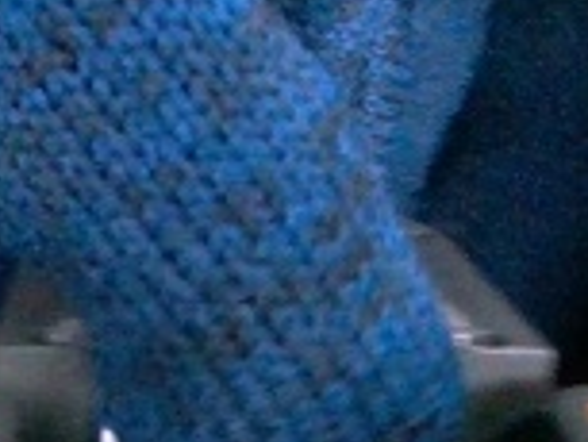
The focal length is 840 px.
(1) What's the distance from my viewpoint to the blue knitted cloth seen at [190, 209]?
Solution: 6.7 cm
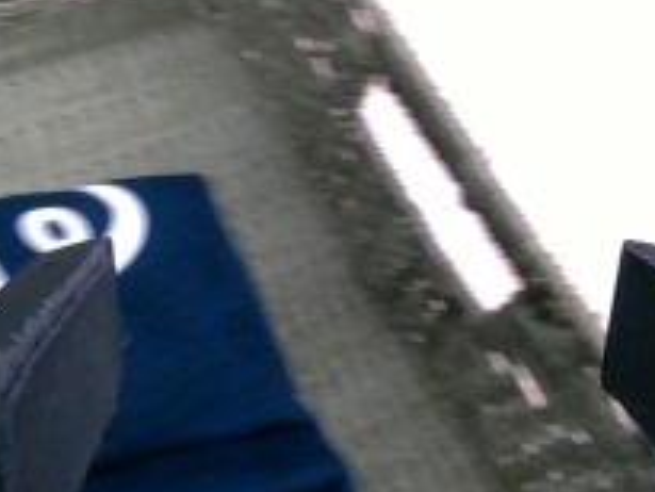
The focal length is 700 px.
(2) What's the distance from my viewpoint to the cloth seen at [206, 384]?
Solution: 22.9 cm
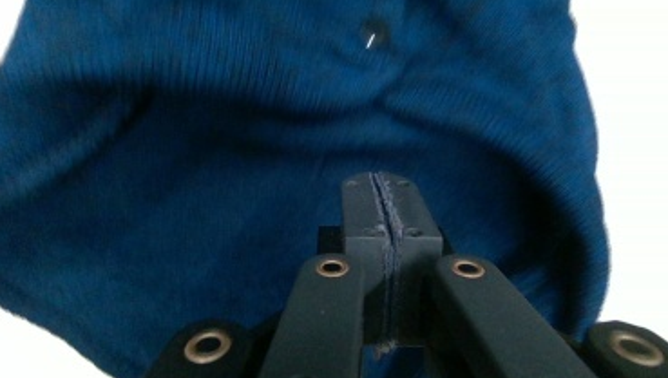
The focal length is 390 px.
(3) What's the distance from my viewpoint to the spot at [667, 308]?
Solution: 15.9 cm
